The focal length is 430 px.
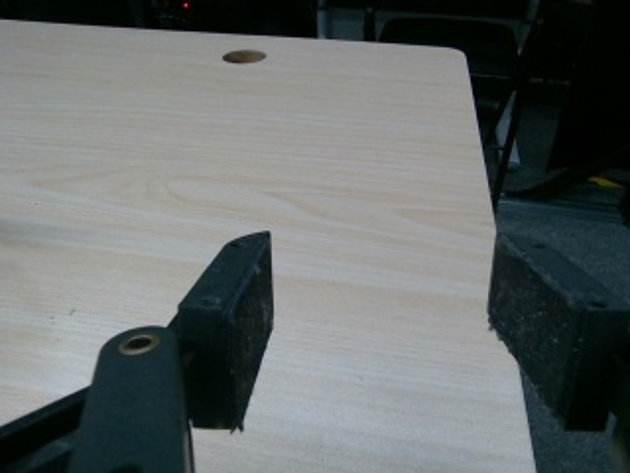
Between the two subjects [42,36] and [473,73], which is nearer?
[42,36]

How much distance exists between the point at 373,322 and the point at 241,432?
0.07 m

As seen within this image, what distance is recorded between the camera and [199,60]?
0.48 metres

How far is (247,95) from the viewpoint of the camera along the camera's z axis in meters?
0.41

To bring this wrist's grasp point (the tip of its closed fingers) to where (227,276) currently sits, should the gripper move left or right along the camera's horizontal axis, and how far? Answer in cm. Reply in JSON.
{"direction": "left", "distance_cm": 3.3}

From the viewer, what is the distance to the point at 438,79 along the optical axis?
1.426ft

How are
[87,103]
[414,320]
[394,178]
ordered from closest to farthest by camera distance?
[414,320], [394,178], [87,103]

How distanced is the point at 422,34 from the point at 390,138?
1060mm

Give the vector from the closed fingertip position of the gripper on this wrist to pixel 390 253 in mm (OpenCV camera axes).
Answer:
(25, 1, 123)

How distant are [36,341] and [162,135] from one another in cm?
19.8

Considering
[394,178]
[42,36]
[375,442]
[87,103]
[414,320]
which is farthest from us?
[42,36]

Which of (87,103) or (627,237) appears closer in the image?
(87,103)

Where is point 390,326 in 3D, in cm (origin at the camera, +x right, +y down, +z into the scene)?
(3.6, 4.2, 19.7)

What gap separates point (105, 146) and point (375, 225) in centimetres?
22.0

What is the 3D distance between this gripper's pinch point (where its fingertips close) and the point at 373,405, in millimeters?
82

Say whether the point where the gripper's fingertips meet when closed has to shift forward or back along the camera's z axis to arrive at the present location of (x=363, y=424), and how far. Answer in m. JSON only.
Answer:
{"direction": "forward", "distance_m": 0.051}

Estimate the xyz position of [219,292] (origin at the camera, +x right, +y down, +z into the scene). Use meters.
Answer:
(-0.016, 0.010, 0.076)

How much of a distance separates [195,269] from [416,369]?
12.4 centimetres

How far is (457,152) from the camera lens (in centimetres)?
31.8

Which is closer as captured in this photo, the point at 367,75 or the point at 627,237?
the point at 367,75

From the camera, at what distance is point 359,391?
173 mm

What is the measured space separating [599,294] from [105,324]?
201 mm

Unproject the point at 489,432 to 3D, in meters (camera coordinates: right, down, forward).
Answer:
(0.066, 0.074, 0.156)

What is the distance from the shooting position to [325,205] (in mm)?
271

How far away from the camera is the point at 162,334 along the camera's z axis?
70 mm

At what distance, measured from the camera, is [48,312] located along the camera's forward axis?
0.694ft

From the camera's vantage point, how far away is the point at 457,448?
0.15m
